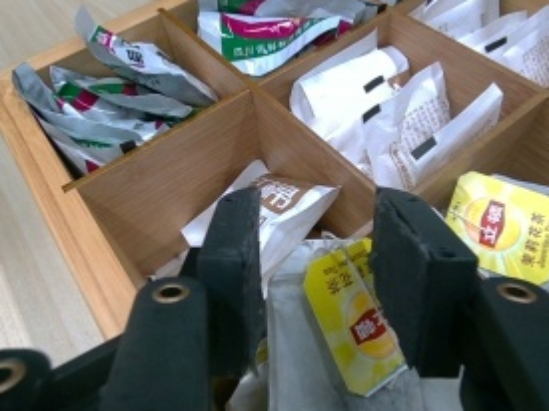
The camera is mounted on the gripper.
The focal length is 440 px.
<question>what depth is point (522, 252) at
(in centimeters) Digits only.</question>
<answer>12.4</answer>
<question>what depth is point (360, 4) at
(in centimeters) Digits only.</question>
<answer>16.6</answer>
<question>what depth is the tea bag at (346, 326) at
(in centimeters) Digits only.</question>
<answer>9.9</answer>
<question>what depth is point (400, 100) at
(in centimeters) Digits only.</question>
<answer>15.5</answer>
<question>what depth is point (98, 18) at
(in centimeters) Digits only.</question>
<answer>32.7</answer>
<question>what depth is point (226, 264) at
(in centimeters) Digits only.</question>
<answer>6.9</answer>
